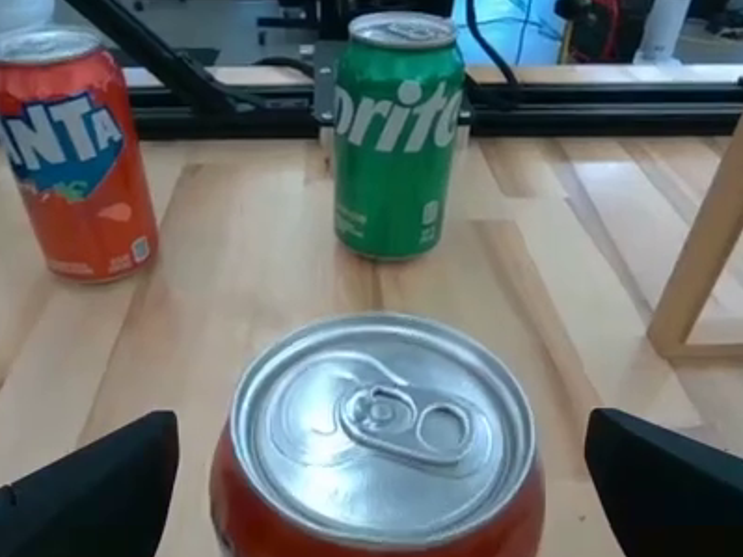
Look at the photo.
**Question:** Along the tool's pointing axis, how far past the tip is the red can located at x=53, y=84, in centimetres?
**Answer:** 19.6 centimetres

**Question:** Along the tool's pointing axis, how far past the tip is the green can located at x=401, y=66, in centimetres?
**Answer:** 21.2 centimetres

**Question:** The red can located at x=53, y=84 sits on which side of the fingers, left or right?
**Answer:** Left

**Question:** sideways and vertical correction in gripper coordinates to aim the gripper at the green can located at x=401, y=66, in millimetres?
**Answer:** 21 millimetres right / 72 millimetres up

